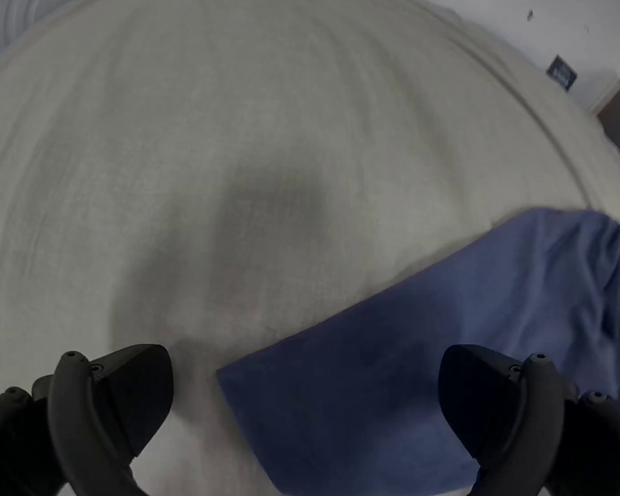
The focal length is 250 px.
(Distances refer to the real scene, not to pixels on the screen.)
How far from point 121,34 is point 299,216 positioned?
0.271 m

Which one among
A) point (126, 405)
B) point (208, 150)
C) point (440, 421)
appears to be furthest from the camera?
point (208, 150)

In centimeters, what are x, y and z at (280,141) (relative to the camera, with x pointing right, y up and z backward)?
(-1.5, 5.6, -12.5)

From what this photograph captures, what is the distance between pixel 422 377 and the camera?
0.089 metres

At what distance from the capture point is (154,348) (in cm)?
6.9

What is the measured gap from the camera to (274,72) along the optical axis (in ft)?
0.473

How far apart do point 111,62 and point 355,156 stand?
216mm

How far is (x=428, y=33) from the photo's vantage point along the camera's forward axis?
24.5cm

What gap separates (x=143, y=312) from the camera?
87 millimetres

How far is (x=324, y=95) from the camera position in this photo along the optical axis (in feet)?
0.472

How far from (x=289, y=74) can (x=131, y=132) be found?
11.0 centimetres

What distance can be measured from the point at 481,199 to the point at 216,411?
0.185 m

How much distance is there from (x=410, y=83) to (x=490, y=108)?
0.359 feet

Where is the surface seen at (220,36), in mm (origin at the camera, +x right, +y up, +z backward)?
(-75, 177, -154)

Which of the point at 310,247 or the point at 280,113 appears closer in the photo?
the point at 310,247

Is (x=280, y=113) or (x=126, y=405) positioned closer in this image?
(x=126, y=405)

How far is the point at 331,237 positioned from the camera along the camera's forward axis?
113 millimetres

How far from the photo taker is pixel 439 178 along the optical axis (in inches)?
5.43

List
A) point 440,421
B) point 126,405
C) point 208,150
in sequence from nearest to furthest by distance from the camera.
point 126,405 < point 440,421 < point 208,150

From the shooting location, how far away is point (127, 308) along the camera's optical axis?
8.6 centimetres

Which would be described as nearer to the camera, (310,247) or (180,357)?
(180,357)

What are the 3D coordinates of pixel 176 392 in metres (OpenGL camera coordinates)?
(-0.051, -0.058, -0.081)

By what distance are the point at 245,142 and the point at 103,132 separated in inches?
3.66
